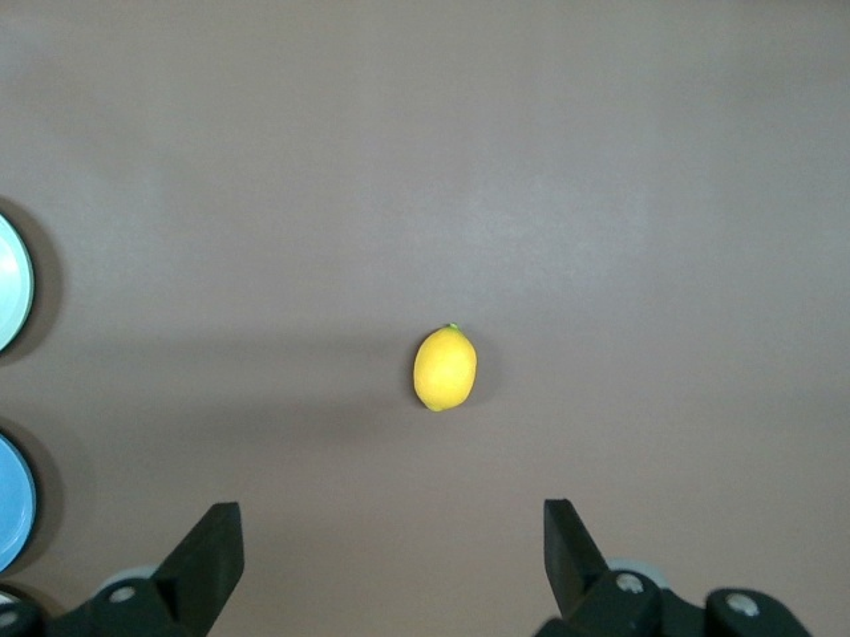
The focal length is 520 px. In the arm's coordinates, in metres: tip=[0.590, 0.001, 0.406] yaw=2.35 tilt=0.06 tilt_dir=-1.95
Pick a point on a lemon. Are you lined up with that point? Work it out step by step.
Lemon: at (444, 365)
Going straight down, the gripper lands at: (422, 357)
Error right in the picture ≈ 0.022 m
Error up in the picture ≈ -0.008 m
Picture right, in the arm's axes = (cos(yaw), sin(yaw)) = (cos(2.35), sin(2.35)) = (-0.703, 0.711)
Picture up, in the arm's axes = (-sin(yaw), cos(yaw)) = (-0.711, -0.703)
Move = error right · picture right + error up · picture up = 0.022 · (-0.703, 0.711) + (-0.008) · (-0.711, -0.703) = (-0.010, 0.021) m
Goal = tip + move = (0.590, 0.001) + (-0.010, 0.021) = (0.580, 0.022) m
Distance to move = √((-0.010)² + 0.021²) = 0.023 m
Lined up (within 0.02 m)? 0.023 ≥ 0.02, so no
